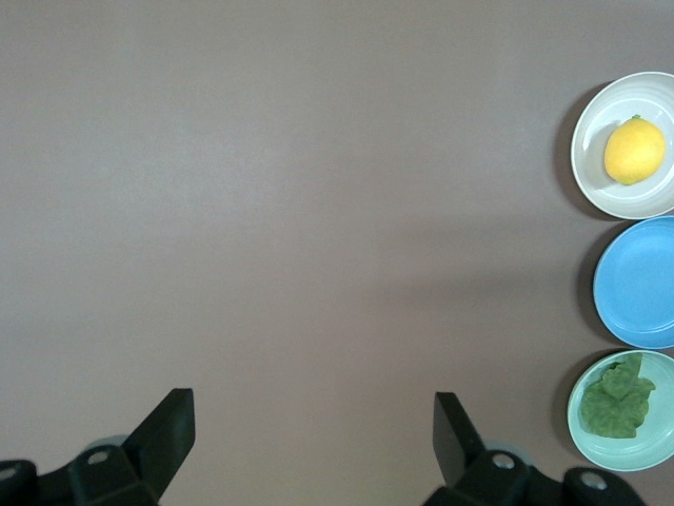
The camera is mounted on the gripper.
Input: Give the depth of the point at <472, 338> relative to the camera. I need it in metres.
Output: 0.621
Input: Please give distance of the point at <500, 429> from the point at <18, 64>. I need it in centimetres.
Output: 88.1
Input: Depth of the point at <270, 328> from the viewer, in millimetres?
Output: 614
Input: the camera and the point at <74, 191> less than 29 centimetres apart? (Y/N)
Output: N
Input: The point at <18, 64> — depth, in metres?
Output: 0.554
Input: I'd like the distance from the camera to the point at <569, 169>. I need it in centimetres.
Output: 58.6
